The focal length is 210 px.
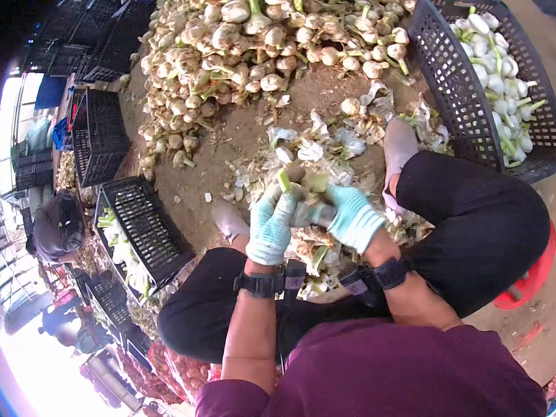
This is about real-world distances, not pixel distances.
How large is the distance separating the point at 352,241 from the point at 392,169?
0.943ft

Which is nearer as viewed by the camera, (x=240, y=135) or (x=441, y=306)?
(x=441, y=306)

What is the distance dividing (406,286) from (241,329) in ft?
0.78

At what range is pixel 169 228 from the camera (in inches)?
30.69

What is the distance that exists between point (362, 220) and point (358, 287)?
9.5 cm

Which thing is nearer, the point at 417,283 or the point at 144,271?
the point at 417,283

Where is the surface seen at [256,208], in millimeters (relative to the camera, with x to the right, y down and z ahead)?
(-29, 0, 282)

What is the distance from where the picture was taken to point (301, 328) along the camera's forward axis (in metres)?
0.44

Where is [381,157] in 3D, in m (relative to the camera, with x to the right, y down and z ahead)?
(0.266, -0.137, 0.502)

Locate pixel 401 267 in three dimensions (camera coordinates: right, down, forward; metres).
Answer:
(0.152, 0.074, 0.228)

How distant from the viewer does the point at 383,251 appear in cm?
23.4

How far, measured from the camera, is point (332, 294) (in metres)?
0.43

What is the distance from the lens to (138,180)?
0.79 meters

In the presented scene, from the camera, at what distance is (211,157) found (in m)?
0.67

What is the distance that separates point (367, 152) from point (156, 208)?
80.4 centimetres

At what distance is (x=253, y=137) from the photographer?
0.60 m

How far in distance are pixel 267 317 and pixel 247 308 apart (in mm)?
34

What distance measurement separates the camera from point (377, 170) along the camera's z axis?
51.2 cm

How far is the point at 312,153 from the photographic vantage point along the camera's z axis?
0.51 metres

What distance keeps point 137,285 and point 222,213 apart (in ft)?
1.51
